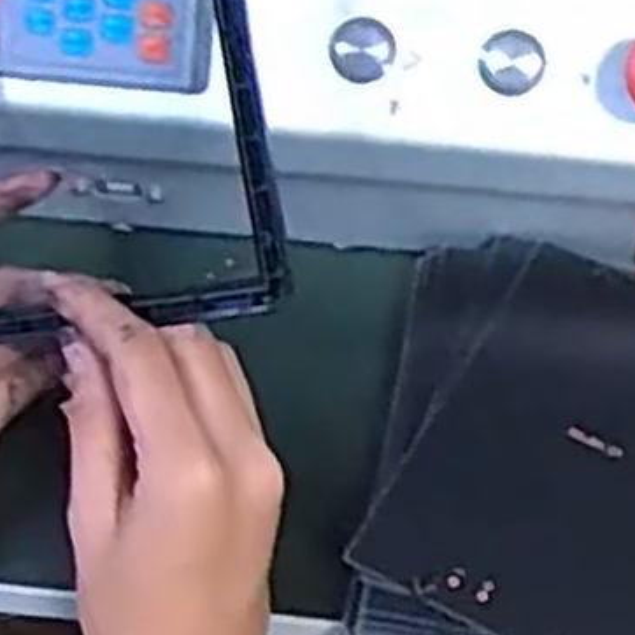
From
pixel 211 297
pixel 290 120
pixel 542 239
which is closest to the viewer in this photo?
pixel 211 297

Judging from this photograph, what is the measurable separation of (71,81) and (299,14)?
0.079 meters

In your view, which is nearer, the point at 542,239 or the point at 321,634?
the point at 321,634

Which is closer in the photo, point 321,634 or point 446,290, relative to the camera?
point 321,634

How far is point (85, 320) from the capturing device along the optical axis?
0.409 metres

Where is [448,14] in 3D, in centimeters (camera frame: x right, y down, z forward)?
(4.3, -10.0, 45.3)

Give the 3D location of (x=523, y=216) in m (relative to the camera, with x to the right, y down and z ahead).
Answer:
(0.075, -0.037, 0.497)

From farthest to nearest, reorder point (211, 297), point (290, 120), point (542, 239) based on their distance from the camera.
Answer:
point (542, 239), point (290, 120), point (211, 297)

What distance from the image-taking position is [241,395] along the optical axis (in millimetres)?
420

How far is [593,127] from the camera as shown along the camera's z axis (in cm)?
45.1

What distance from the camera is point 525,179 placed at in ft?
1.541

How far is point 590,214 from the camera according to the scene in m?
0.491

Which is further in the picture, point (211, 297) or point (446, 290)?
point (446, 290)

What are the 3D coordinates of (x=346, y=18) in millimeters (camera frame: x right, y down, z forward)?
(10, -99, 456)

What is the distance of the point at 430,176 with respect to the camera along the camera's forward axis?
18.76 inches

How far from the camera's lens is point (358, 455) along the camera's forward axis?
49.4 cm

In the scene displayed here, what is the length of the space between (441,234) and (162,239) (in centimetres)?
11.0

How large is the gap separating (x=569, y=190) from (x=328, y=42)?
97 mm

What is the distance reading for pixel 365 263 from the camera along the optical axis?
1.735ft

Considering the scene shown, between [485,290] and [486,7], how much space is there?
0.359 ft

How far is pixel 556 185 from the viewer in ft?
1.550

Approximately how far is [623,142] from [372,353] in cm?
12.5

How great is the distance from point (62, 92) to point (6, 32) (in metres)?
0.027
